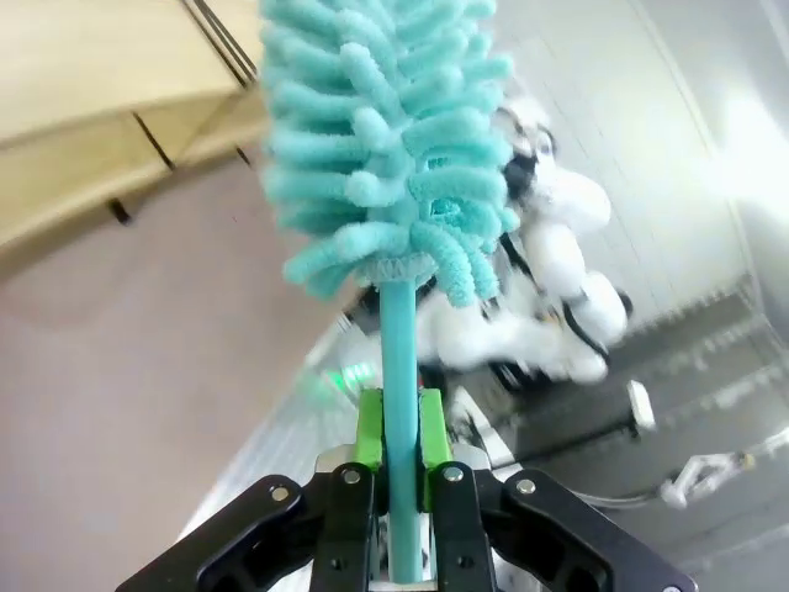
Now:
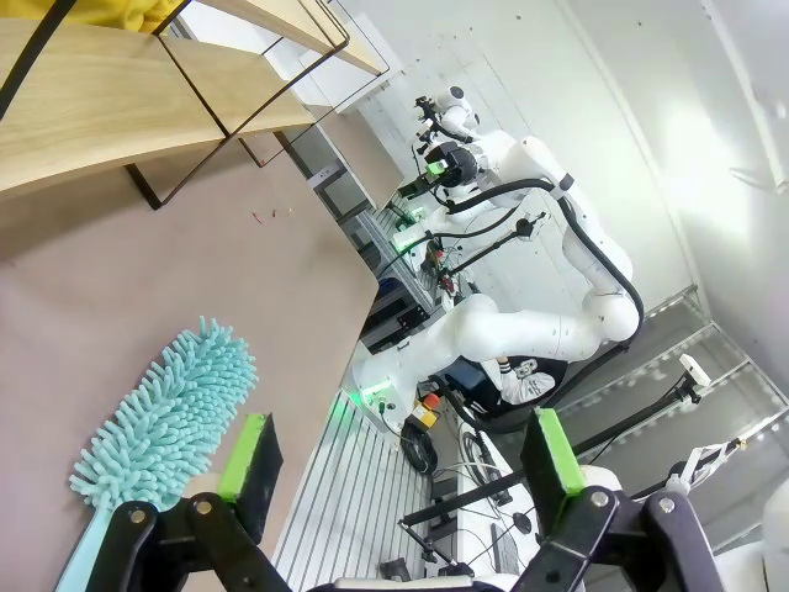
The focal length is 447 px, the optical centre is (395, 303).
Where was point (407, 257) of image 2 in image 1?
hidden
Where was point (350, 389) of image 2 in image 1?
[332, 370]
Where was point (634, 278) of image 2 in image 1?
[687, 262]
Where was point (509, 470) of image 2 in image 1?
[505, 459]
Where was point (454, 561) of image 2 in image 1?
hidden
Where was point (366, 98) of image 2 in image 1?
hidden
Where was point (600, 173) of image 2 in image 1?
[656, 151]
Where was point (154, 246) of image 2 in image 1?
[121, 258]
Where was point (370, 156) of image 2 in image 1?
hidden
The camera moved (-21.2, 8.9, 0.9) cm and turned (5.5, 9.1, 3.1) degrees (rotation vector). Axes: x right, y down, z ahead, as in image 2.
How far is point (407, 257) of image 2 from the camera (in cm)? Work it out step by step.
Match in image 1: hidden, so can't triangulate
Estimated depth ≈ 219.1 cm
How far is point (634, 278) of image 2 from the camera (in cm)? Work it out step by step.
Match in image 1: (687, 262)
Lens distortion: too large to triangulate
Estimated depth ≈ 369.3 cm
